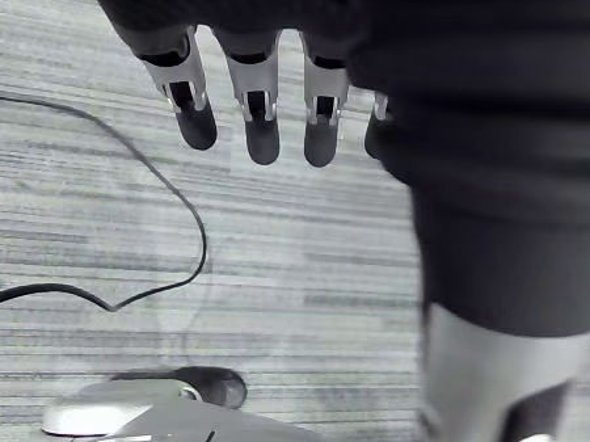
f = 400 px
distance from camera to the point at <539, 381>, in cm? Roughly 7.1 cm from the viewpoint.
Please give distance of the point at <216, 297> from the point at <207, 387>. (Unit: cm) Looks like 13.6 cm.
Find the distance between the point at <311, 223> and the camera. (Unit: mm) That's 739 mm.
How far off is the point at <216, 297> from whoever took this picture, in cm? I'd say 66.9 cm.
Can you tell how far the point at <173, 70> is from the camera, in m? Close to 0.116 m.
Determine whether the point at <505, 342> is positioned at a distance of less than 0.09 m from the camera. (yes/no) yes
